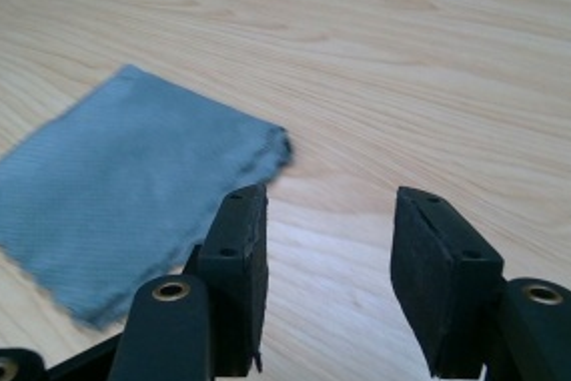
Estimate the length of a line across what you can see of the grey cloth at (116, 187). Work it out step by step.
Actual size ≈ 12.6 cm
Opposite edges: (24, 268), (212, 103)
Size in the image = √((212 − 24)² + (268 − 103)²) = 250 px
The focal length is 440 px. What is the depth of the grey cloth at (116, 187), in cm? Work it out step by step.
Distance = focal length × actual size ÷ size in the image = 440 × 12.6 ÷ 250 = 22.2 cm
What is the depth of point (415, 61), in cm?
25.2
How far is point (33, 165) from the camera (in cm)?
23.3
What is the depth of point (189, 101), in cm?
25.2
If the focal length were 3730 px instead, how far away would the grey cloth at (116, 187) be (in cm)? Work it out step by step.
Distance = focal length × actual size ÷ size in the image = 3730 × 12.6 ÷ 250 = 188.0 cm
